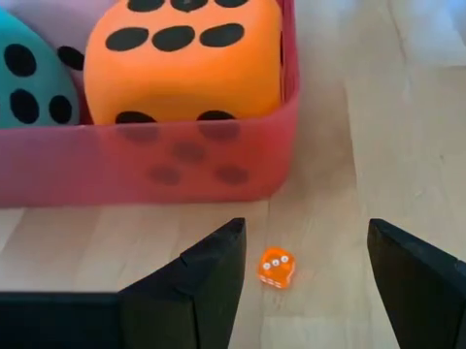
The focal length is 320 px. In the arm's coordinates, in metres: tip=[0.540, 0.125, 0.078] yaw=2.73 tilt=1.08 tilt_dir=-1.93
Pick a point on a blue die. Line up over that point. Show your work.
Blue die: at (18, 92)
Going straight down, the gripper lands at: (307, 289)
Gap right in the image ≈ -0.141 m
Gap up in the image ≈ 0.080 m
Image right, in the arm's axes = (cos(yaw), sin(yaw)) = (cos(2.73), sin(2.73)) = (-0.916, 0.400)
Image up, in the arm's axes = (-sin(yaw), cos(yaw)) = (-0.400, -0.916)
Move = gap right × image right + gap up × image up = -0.141 × (-0.916, 0.400) + 0.080 × (-0.400, -0.916) = (0.097, -0.130) m
Goal = tip + move = (0.540, 0.125) + (0.097, -0.130) = (0.637, -0.005) m
Length of the move = √(0.097² + (-0.130)²) = 0.162 m
Already lined up (within 0.02 m)? 0.162 ≥ 0.02, so no
